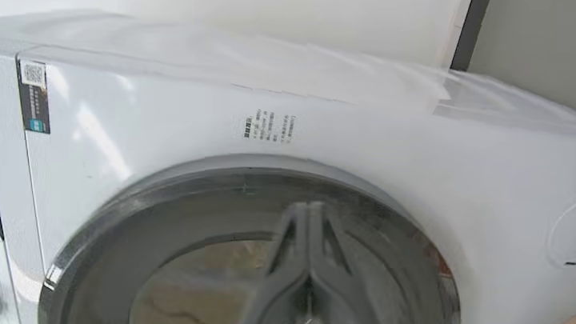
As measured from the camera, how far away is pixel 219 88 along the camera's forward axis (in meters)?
0.376

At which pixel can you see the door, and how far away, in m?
[99,269], 0.403 m

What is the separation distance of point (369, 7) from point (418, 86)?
43.0 cm

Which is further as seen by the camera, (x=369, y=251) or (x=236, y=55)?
(x=236, y=55)

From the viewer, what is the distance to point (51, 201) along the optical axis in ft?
1.358

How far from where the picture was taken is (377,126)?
0.398 m

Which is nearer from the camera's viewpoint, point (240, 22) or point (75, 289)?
point (75, 289)

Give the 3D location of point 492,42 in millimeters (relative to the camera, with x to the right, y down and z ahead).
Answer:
(466, -274, 899)

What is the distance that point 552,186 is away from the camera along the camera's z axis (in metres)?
0.438

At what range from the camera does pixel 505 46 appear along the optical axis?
0.856 meters

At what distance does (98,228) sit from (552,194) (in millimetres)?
491

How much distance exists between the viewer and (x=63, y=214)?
0.420 meters

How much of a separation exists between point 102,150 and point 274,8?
637 mm

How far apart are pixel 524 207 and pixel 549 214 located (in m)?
0.037

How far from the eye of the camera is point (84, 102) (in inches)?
14.74

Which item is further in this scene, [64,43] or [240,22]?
[240,22]

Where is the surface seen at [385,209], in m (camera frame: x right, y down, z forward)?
(0.095, 0.046, 0.380)

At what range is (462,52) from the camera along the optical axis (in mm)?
962
